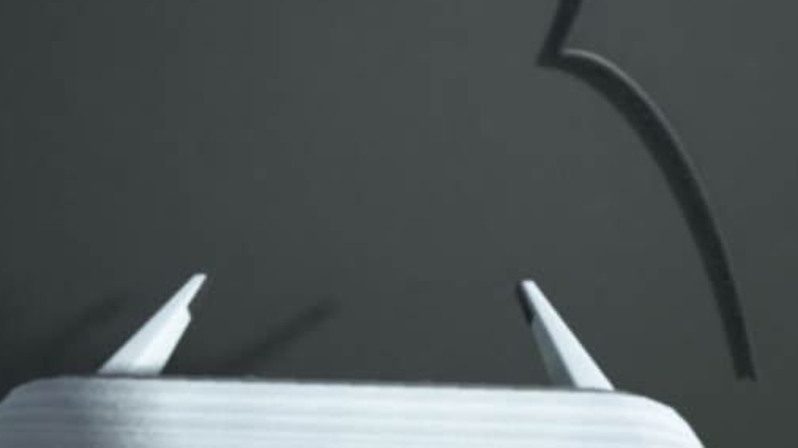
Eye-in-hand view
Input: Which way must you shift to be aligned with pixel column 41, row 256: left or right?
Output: left
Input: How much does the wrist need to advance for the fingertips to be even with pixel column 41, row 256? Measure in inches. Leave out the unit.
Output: 2.0
